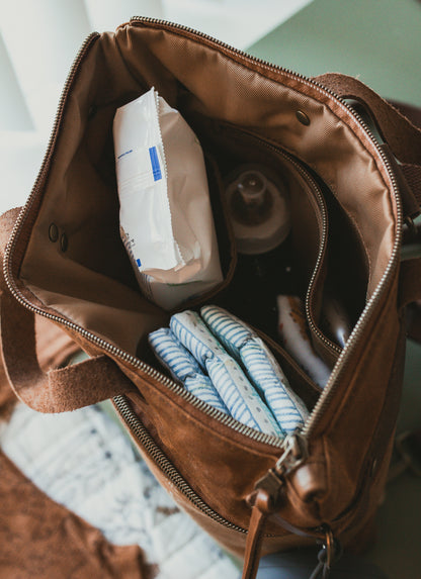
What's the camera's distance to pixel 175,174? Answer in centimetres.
64.2 centimetres
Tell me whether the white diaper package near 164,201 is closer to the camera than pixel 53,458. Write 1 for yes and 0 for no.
1
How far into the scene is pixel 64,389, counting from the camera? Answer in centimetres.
55.3 centimetres
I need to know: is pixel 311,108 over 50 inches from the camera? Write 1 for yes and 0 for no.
0
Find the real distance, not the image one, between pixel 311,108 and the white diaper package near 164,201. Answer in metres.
0.140 metres
